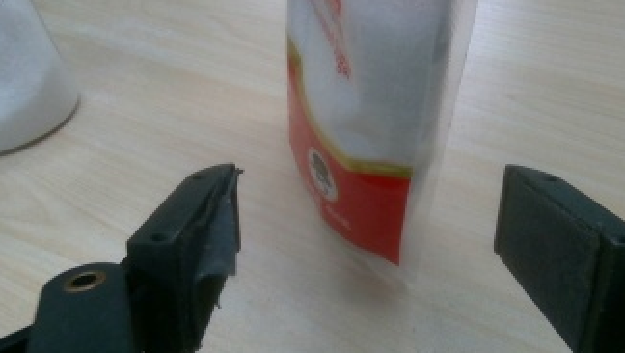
Question: nearer the camera? the spot at (81, 186) or the red-and-white stand-up pouch near (375, 76)
Answer in a sentence.
Answer: Looking at the spot at (81, 186) and the red-and-white stand-up pouch near (375, 76), what sits nearer the lens is the red-and-white stand-up pouch near (375, 76).

Question: nearer the camera? the spot at (348, 321) or the spot at (103, 344)
Answer in a sentence.
Answer: Looking at the spot at (348, 321) and the spot at (103, 344), what sits nearer the lens is the spot at (103, 344).

Question: nearer the camera? the spot at (267, 315) or the spot at (238, 99)
Answer in a sentence.
Answer: Looking at the spot at (267, 315) and the spot at (238, 99), what sits nearer the lens is the spot at (267, 315).

